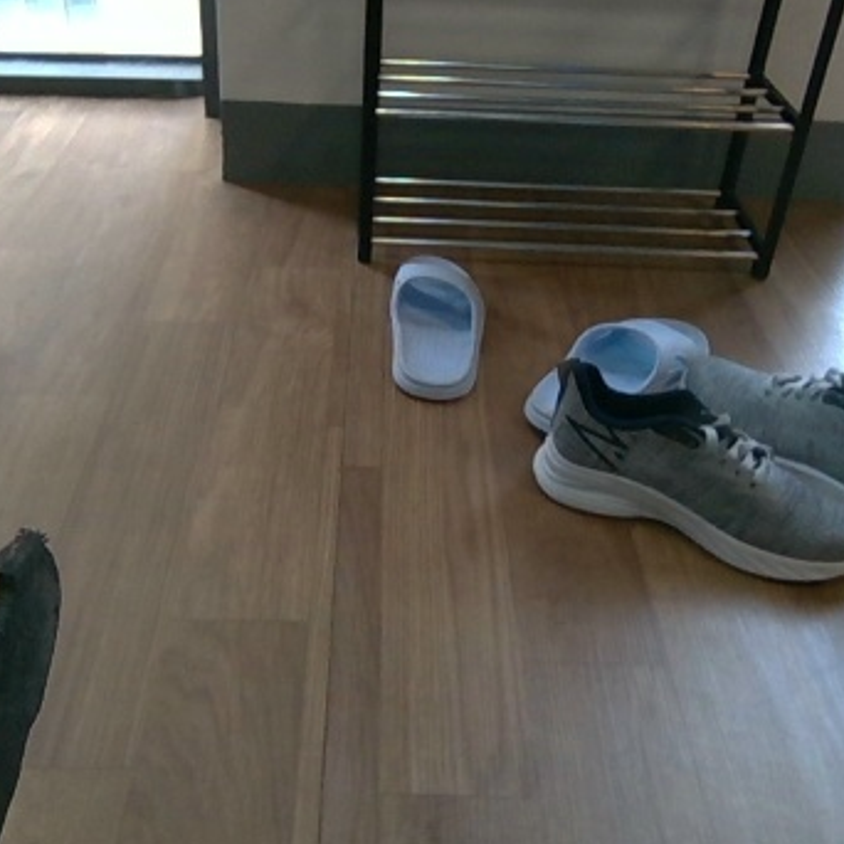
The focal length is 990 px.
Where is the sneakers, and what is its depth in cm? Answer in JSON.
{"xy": [702, 479], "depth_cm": 76.6}
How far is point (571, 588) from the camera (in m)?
0.765
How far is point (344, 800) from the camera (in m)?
0.622
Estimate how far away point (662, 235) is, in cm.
129.6
